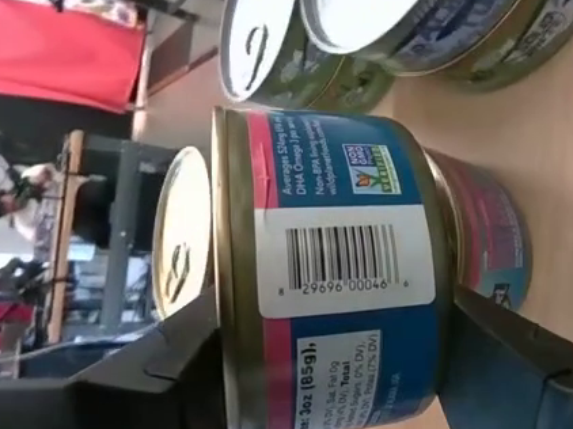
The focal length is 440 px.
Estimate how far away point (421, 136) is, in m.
0.197
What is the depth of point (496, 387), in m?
0.070
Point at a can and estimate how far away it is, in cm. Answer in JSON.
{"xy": [336, 281], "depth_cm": 7.8}
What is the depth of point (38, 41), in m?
3.872
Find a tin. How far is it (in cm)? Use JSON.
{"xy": [444, 7], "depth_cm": 12.4}
